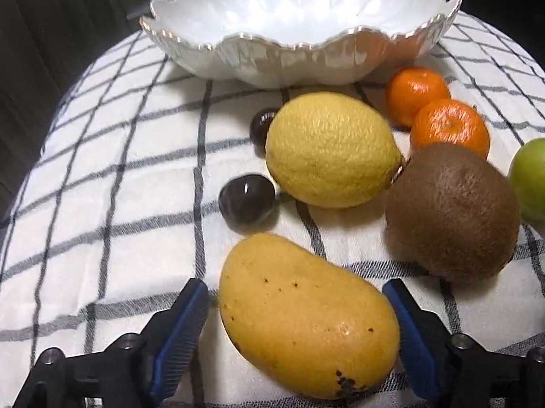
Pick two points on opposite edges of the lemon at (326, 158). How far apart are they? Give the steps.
Actual span ≈ 5.2 cm
Edges: (303, 201), (359, 101)
Span in pixels = √((359 − 303)² + (201 − 101)²) = 115 px
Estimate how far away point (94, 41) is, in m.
0.67
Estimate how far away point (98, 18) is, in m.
0.61
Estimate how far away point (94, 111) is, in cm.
22.8
